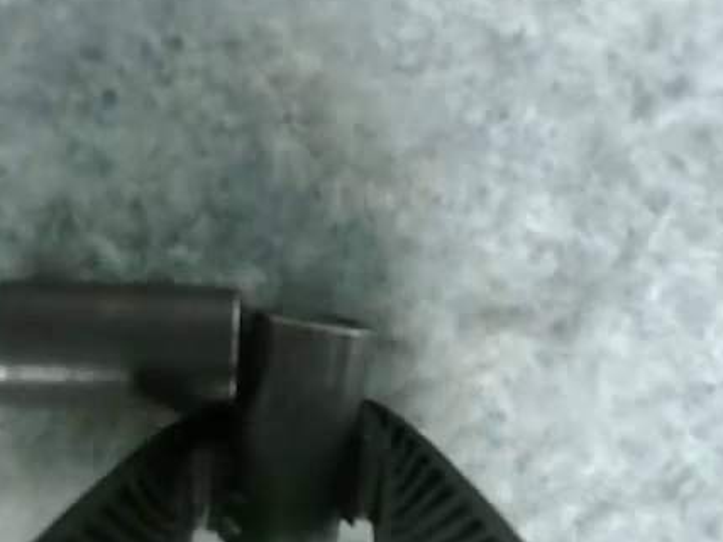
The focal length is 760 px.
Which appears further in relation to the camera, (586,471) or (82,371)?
(586,471)

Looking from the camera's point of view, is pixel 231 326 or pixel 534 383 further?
pixel 534 383

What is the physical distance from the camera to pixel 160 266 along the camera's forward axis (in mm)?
109

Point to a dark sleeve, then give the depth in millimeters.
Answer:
(307, 368), 100 millimeters

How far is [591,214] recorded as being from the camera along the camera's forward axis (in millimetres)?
121

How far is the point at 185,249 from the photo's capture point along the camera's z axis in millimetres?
109

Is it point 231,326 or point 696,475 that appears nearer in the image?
point 231,326

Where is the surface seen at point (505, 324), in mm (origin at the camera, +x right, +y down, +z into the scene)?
(22, 8, 119)

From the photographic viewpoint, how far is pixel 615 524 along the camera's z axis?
125mm

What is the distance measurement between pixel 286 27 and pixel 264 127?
15 mm

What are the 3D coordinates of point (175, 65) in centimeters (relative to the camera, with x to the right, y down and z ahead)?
(-2.6, -2.9, 10.7)

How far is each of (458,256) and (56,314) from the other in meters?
0.058

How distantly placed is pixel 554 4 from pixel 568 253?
0.038 meters

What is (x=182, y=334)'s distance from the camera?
98mm

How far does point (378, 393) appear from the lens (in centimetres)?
11.6

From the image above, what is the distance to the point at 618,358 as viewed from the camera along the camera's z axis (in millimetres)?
123

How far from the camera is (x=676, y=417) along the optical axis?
0.413 feet
